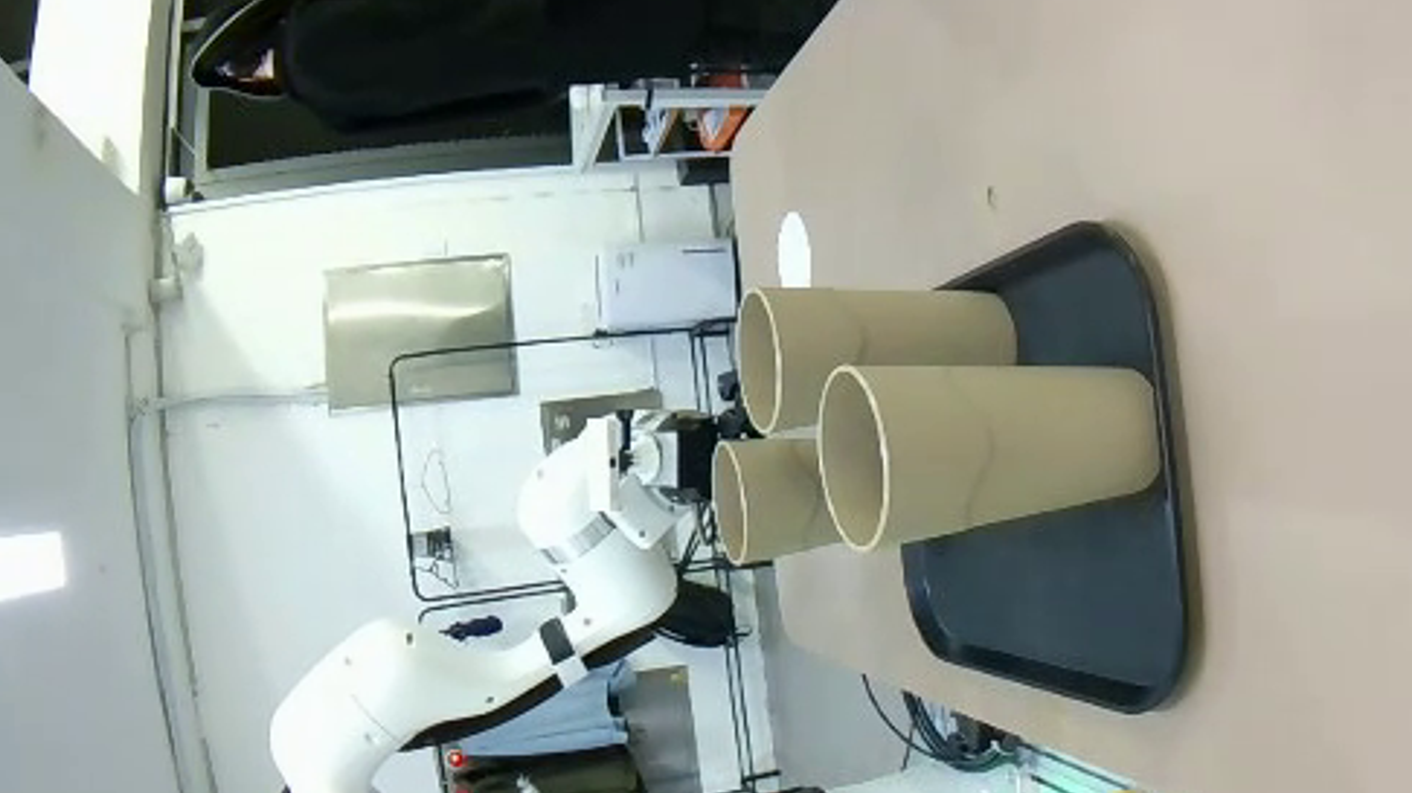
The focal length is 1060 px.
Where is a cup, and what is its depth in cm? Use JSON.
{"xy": [800, 335], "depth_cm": 57.1}
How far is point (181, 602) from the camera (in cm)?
377.3
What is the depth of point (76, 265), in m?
2.979
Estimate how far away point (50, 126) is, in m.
2.677
